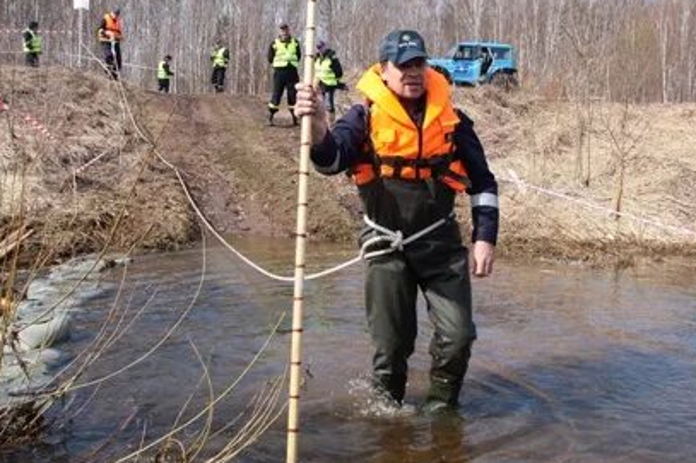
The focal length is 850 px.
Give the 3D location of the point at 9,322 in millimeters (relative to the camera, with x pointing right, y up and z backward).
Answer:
(-1535, -408, -4037)

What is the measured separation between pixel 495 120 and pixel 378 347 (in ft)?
57.1

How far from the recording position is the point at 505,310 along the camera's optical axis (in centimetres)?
797

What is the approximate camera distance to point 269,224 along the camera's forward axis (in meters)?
12.5

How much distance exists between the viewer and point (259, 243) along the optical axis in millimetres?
11398

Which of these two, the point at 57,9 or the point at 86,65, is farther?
the point at 57,9

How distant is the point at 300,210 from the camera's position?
141 inches

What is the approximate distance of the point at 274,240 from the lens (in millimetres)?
11743

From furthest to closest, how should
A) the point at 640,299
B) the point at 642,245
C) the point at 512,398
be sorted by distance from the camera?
the point at 642,245 → the point at 640,299 → the point at 512,398

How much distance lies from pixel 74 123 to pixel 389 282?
12585mm

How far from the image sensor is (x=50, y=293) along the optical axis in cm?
755

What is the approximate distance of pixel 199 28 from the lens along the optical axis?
56.4m

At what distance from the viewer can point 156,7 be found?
57457mm

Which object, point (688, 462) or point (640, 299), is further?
point (640, 299)

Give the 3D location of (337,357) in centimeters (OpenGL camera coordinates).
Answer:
(-7, -91, -625)

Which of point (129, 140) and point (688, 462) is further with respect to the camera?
point (129, 140)

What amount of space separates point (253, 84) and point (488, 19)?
16424 millimetres

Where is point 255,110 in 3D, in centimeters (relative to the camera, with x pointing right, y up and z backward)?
(-226, 298, -2102)

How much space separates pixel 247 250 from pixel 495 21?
160 feet

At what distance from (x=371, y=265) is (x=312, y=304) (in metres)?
3.10

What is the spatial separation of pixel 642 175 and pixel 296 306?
12.6m

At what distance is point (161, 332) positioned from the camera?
264 inches

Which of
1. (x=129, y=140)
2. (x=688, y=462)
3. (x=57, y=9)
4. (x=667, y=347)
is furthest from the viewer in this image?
(x=57, y=9)
